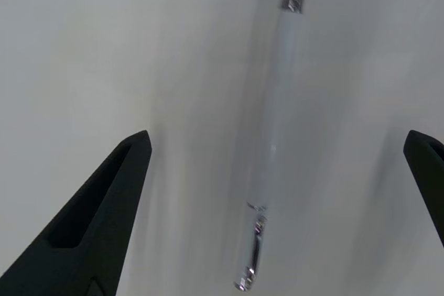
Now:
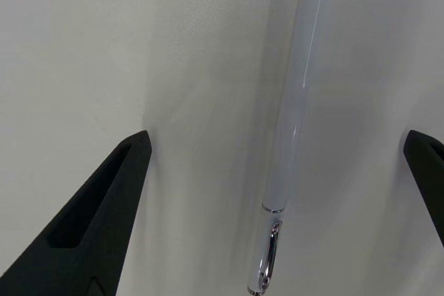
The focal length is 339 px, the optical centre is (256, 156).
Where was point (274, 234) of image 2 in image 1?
[259, 231]
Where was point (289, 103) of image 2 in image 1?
[271, 108]
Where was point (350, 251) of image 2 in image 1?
[329, 245]
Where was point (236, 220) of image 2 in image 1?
[224, 218]
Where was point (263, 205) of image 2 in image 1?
[247, 201]
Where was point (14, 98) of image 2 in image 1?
[15, 106]
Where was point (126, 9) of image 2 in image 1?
[124, 24]
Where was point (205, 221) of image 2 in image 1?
[195, 221]
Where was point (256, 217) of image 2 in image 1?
[243, 215]
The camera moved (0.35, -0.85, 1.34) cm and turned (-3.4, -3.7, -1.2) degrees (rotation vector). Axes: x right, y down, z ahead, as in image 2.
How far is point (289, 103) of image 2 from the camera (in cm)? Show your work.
Same point in image 1: (271, 108)
Lens distortion: small
Corrected for the turn = (271, 108) rotated by (3.4, 3.7, 1.2) degrees = (295, 88)
Disparity in y = 88 − 103 = -15 px
Pixels from centre = 88 − 156 = -68 px
Depth = (focal length × move down − pixels from centre × move ahead) ÷ disparity = (339 × (-0.85) − (-68) × 1.34) ÷ (-15) = (-288.15 − (-91.12)) ÷ (-15) = -197.03 ÷ (-15) = 13.1 cm
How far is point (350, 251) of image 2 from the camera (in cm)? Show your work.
Same point in image 1: (329, 245)
Lens distortion: small
Corrected for the turn = (329, 245) rotated by (3.4, 3.7, 1.2) degrees = (349, 227)
Disparity in y = 227 − 251 = -24 px
Pixels from centre = 227 − 156 = 71 px
Depth = (focal length × move down − pixels from centre × move ahead) ÷ disparity = (339 × (-0.85) − 71 × 1.34) ÷ (-24) = (-288.15 − 95.14) ÷ (-24) = -383.29 ÷ (-24) = 16.0 cm
